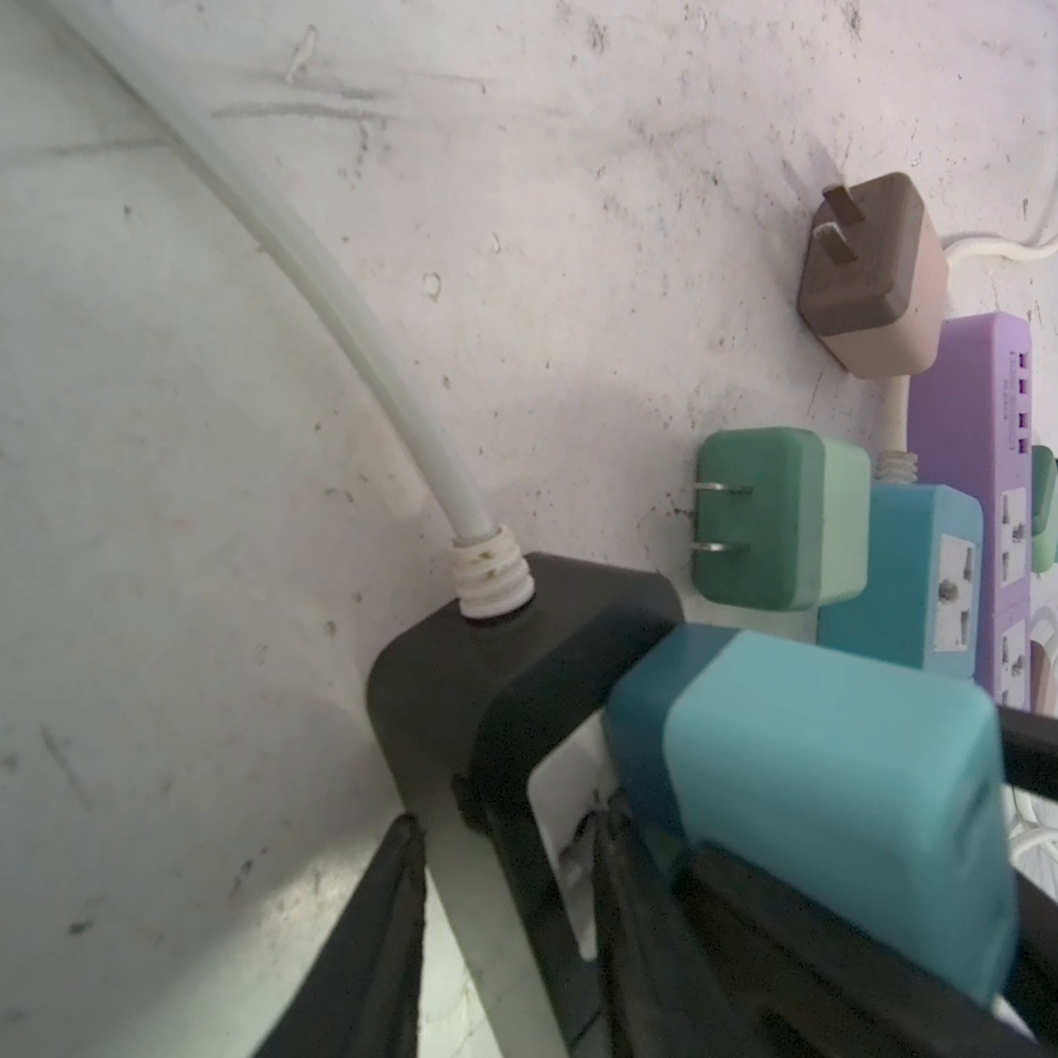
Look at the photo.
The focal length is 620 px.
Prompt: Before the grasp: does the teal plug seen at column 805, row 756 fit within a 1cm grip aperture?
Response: no

